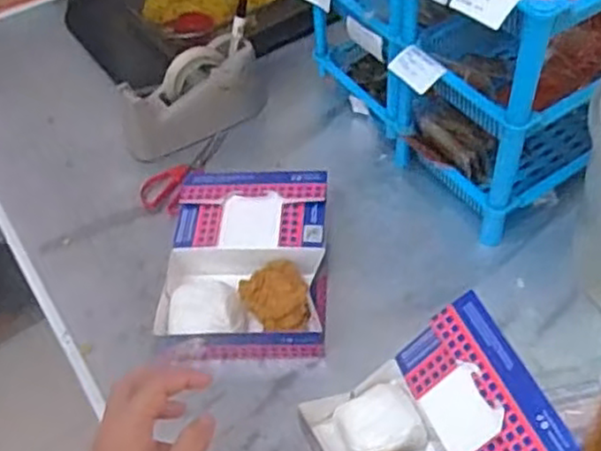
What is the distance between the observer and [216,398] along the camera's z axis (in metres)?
0.749

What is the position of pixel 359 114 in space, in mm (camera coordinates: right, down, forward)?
(85, -161, 986)

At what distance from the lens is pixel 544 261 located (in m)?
0.819

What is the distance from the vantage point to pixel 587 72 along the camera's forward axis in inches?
29.39

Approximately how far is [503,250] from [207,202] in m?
0.362

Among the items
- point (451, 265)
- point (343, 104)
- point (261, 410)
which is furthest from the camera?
point (343, 104)

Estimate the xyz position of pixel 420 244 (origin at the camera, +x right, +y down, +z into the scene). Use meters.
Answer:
(0.149, 0.024, 0.847)

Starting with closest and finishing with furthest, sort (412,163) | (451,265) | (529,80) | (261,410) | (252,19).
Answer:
(529,80) → (261,410) → (451,265) → (412,163) → (252,19)

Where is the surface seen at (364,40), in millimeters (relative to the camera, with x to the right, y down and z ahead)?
(78, -227, 830)

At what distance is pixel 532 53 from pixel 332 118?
0.423 metres

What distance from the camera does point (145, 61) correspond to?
1.082 m

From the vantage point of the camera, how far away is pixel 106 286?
83.5 cm

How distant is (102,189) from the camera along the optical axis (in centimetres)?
94.8

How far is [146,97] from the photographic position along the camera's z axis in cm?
93.0

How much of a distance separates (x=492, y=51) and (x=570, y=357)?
36.8 cm

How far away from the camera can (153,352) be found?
780 mm

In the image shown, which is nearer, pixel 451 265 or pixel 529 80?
pixel 529 80

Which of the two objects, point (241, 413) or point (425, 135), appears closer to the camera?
point (241, 413)

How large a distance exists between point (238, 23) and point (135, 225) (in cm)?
30.0

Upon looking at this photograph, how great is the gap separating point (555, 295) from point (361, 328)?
23.1 centimetres

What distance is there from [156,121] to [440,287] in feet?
1.389

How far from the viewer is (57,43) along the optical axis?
3.612 feet
